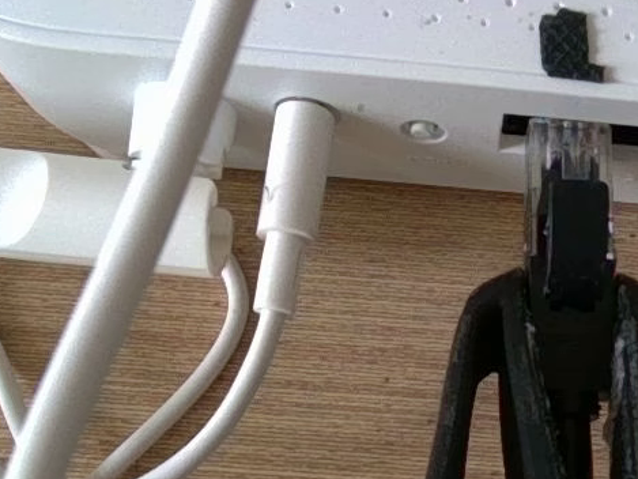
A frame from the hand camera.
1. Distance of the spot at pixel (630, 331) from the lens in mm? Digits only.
105
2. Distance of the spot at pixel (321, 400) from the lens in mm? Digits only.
133
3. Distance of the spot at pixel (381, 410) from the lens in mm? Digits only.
131
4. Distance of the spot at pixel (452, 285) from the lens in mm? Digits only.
136
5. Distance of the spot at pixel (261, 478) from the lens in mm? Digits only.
130
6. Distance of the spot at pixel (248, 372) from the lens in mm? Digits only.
115
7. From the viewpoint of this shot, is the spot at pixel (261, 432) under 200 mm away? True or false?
True
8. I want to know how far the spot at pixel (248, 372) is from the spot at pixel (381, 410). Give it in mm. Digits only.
25
